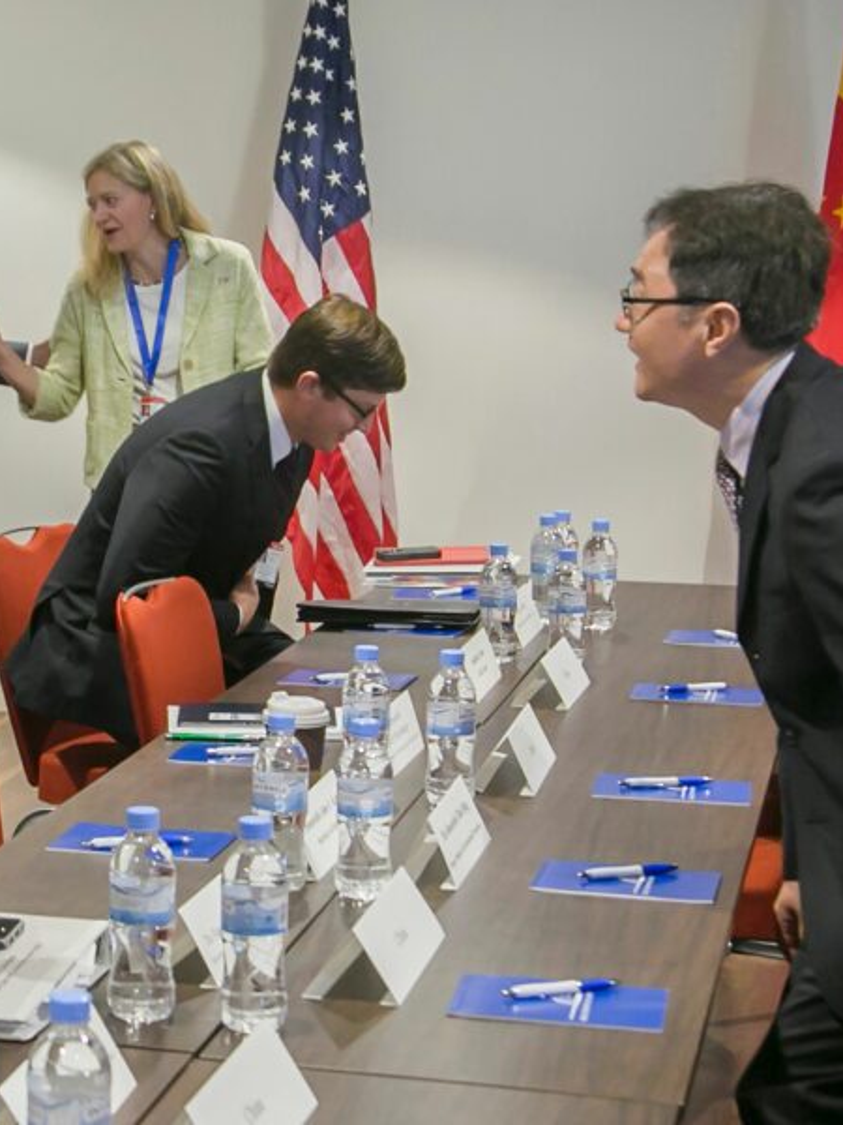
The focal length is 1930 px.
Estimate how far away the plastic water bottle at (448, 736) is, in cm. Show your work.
Edge pixels: (444, 648), (444, 792)
Physical span ≈ 21.6 cm
Apparent span = 792 - 648 = 144 px
Depth = focal length · physical span / apparent span = 1930 · 21.6 / 144 = 289.5 cm
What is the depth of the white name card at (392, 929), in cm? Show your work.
Edge pixels: (404, 868), (396, 1005)
Physical span ≈ 14.9 cm
Apparent span = √((404 - 396)² + (1005 - 868)²) = 137 px
Depth = focal length · physical span / apparent span = 1930 · 14.9 / 137 = 209.9 cm
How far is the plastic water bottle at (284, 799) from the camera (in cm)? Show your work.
Edge pixels: (294, 716), (291, 890)
Physical span ≈ 22.0 cm
Apparent span = √((294 - 291)² + (890 - 716)²) = 174 px
Depth = focal length · physical span / apparent span = 1930 · 22.0 / 174 = 244.0 cm
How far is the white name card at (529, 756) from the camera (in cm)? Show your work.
Edge pixels: (518, 712), (542, 784)
Physical span ≈ 11.4 cm
Apparent span = √((542 - 518)² + (784 - 712)²) = 76 px
Depth = focal length · physical span / apparent span = 1930 · 11.4 / 76 = 289.5 cm
